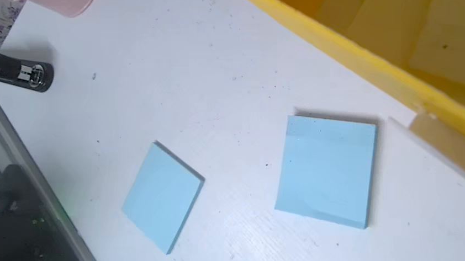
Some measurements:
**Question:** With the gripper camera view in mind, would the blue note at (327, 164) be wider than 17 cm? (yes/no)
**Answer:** No.

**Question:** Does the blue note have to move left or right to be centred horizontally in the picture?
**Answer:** left

